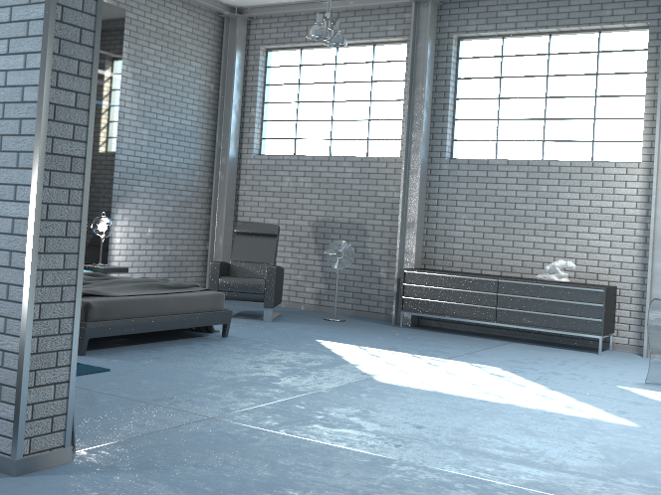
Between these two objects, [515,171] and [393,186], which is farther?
[393,186]

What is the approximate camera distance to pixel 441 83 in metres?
10.6

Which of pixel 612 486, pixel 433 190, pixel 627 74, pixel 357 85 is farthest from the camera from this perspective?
pixel 357 85

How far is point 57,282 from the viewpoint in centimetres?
382

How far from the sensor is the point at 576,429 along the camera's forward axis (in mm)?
5530

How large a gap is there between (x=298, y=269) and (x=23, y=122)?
7970 millimetres

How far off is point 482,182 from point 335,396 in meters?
5.03

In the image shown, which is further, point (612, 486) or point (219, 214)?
point (219, 214)

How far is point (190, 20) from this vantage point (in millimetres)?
11370

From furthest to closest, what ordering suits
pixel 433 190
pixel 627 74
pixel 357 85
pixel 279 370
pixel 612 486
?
pixel 357 85 → pixel 433 190 → pixel 627 74 → pixel 279 370 → pixel 612 486

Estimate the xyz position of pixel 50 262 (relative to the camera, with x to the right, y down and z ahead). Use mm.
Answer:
(-1216, 68, 3777)

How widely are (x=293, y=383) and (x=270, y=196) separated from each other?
577 centimetres

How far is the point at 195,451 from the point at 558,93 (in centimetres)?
720

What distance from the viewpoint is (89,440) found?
4357mm

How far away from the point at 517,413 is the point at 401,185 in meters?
5.03

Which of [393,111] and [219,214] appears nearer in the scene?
[393,111]

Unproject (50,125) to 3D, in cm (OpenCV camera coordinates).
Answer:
(-120, -52, 371)

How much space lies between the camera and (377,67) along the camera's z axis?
11264 millimetres

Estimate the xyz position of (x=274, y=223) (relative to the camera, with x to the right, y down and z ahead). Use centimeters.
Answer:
(-75, -33, 1179)

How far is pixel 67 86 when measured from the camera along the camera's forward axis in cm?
377

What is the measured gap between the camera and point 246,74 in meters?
12.0

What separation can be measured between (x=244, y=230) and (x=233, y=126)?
1897 millimetres

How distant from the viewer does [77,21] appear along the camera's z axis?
3.79m
